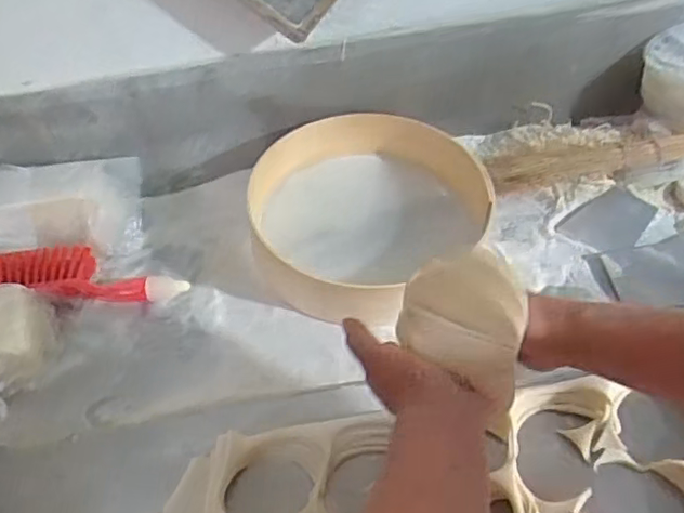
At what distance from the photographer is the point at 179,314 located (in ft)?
2.609

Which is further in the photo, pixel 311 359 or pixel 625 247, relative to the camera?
pixel 625 247

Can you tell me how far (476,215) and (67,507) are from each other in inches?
25.16

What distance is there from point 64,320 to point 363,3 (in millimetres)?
549

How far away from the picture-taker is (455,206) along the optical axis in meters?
0.948

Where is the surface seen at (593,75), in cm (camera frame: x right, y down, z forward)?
(36.5, -26.6, 99.2)

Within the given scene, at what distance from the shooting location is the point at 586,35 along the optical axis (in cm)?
94.3

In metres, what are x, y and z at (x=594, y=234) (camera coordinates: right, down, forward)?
(0.329, -0.030, 0.897)

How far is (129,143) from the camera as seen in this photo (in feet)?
2.934

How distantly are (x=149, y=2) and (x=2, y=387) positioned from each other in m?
0.479

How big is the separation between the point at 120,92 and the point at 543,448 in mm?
659

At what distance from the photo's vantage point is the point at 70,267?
0.869 meters

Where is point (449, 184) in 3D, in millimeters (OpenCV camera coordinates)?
(154, -105, 966)

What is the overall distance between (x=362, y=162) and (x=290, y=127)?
0.386 feet

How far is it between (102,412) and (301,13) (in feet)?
1.695

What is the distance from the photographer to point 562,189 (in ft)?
3.101

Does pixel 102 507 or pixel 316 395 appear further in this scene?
pixel 316 395

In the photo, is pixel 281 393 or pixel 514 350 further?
pixel 281 393

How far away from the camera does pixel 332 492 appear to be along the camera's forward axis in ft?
1.989

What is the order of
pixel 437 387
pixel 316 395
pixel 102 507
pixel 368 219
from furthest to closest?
pixel 368 219
pixel 316 395
pixel 102 507
pixel 437 387

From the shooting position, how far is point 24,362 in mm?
702

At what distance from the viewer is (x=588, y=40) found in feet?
3.109

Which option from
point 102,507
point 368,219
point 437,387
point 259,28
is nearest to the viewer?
point 437,387
